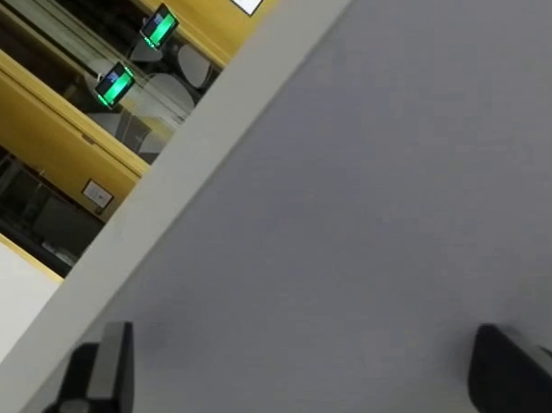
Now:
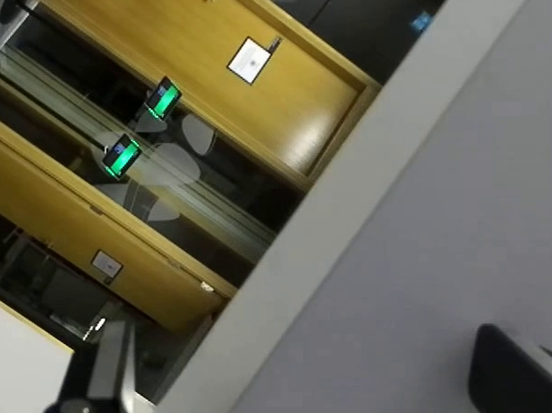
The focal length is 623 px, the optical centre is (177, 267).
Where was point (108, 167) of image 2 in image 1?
[101, 95]
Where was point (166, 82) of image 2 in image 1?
[163, 9]
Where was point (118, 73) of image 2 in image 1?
out of view
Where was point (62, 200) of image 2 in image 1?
[54, 127]
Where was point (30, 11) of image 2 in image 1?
out of view
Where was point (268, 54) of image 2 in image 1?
out of view
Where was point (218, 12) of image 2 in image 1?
out of view
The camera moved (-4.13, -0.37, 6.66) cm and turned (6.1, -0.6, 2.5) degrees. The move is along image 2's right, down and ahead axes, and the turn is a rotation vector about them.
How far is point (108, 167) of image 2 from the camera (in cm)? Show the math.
In image 1: (101, 95)
Lens distortion: small
Corrected for the turn = (101, 95) rotated by (-6.1, 0.6, -2.5) degrees = (103, 168)
Parallax in x = 103 - 108 = -5 px, too small to triangulate
Estimated depth ~ 435.4 cm
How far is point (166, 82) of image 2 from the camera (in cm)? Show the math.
In image 1: (163, 9)
Lens distortion: small
Corrected for the turn = (163, 9) rotated by (-6.1, 0.6, -2.5) degrees = (161, 84)
Parallax in x = 161 - 166 = -5 px, too small to triangulate
Estimated depth ~ 455.8 cm
